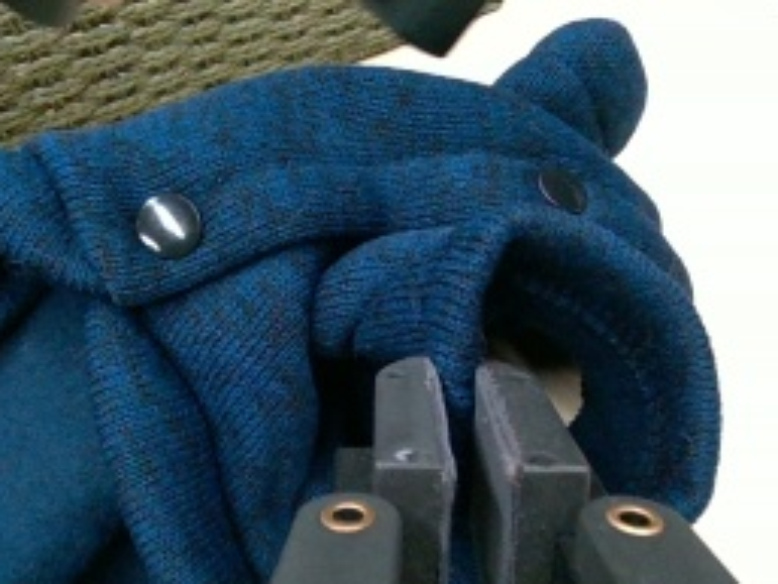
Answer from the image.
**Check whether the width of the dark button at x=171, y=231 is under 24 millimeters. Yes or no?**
yes

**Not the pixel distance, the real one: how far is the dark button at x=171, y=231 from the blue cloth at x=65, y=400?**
It comes to 62 millimeters.

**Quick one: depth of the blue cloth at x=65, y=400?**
I'd say 159 millimeters.

